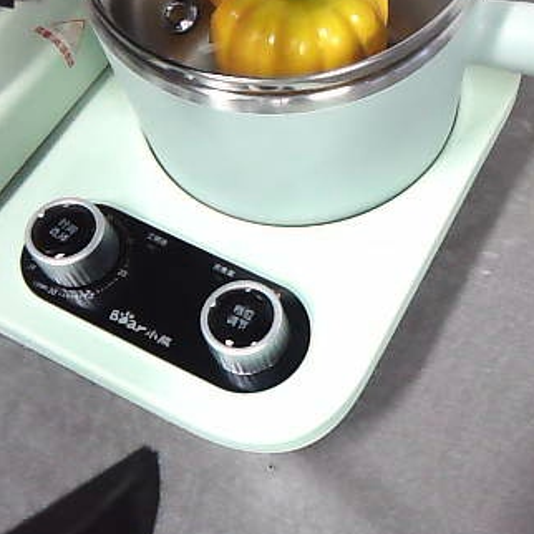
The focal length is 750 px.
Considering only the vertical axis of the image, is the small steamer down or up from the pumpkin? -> Down.
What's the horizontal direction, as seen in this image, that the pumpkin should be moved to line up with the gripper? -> Right.
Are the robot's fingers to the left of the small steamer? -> No.
